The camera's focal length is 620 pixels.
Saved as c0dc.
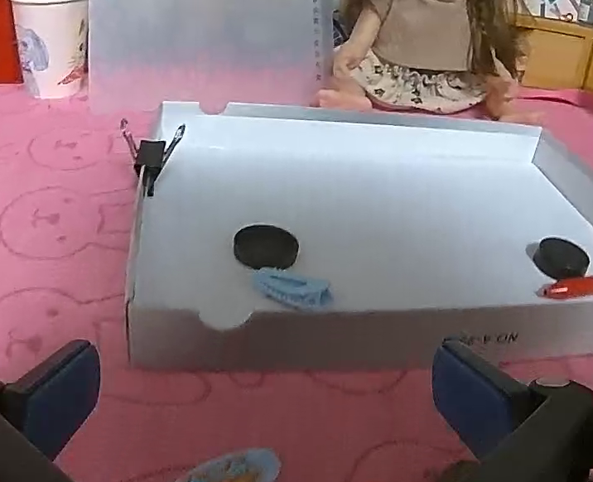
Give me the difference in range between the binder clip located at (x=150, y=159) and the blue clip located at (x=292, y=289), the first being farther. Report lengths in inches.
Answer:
roughly 1.9 inches
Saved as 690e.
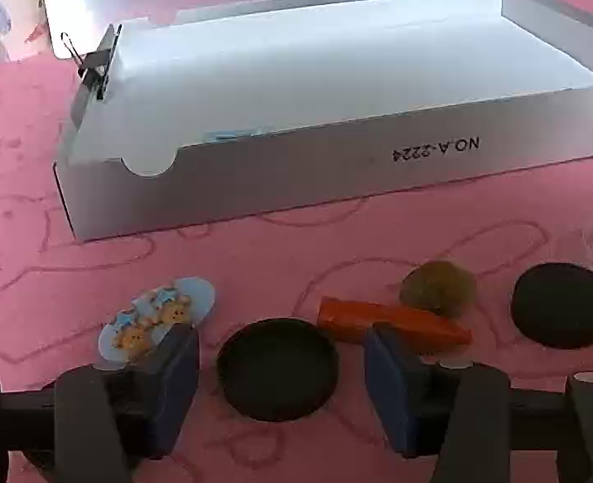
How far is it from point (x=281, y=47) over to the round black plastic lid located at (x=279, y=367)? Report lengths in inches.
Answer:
roughly 11.6 inches
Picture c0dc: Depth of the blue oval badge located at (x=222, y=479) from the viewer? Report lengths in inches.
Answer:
roughly 7.7 inches
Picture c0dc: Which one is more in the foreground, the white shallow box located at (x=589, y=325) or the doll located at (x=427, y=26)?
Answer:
the white shallow box
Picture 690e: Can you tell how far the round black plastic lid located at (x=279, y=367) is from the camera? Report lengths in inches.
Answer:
roughly 6.9 inches
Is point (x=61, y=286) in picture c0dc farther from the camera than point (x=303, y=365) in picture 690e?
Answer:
yep
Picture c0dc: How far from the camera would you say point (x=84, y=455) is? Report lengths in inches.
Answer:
roughly 8.2 inches
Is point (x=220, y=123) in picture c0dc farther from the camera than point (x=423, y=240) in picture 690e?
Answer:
yep
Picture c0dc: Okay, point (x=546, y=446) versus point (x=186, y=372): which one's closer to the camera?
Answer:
point (x=546, y=446)
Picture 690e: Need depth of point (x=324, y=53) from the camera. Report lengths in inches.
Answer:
roughly 15.6 inches
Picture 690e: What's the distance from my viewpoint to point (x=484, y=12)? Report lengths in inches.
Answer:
roughly 17.6 inches
